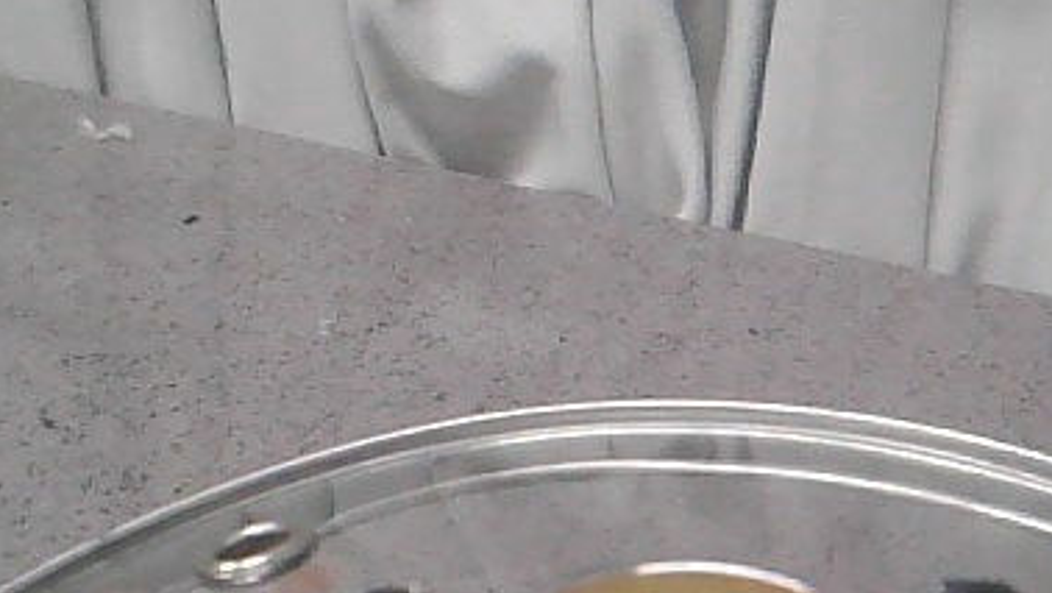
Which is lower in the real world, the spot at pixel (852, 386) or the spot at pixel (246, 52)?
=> the spot at pixel (852, 386)
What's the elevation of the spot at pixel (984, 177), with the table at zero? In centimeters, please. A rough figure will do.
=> 4 centimeters
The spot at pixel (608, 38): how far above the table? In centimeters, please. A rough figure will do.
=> 7 centimeters
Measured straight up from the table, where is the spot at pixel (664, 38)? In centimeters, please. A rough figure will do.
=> 8 centimeters
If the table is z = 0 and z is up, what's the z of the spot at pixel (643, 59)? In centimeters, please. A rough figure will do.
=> 7 centimeters
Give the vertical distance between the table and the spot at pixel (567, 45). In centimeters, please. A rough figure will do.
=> 7 centimeters
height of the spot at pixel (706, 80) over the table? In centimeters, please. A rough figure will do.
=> 6 centimeters
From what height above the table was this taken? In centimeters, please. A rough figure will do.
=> 26 centimeters
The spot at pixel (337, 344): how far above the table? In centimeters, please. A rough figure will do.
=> 0 centimeters
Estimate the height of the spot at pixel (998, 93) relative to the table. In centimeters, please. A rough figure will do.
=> 8 centimeters
